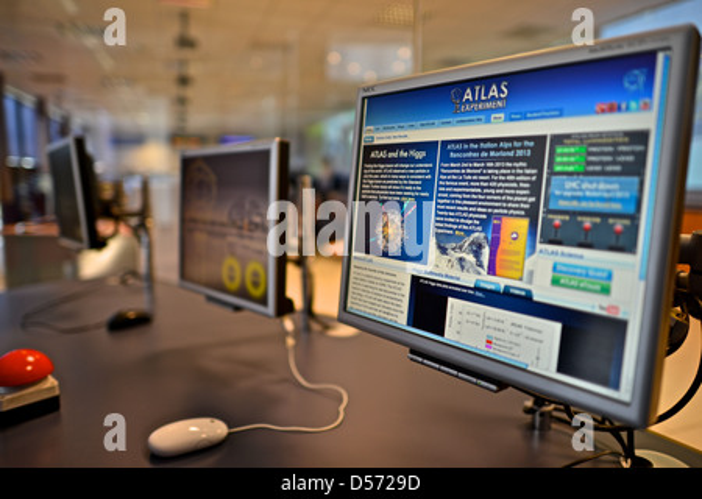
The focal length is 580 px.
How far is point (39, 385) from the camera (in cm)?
80.7
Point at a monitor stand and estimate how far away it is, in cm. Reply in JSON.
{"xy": [308, 278], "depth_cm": 121.7}
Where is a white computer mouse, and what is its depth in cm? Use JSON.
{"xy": [186, 435], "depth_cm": 72.1}
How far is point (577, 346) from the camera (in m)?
0.588
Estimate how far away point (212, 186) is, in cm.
106.2
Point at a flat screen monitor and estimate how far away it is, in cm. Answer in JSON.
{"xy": [233, 225], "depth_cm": 100.5}
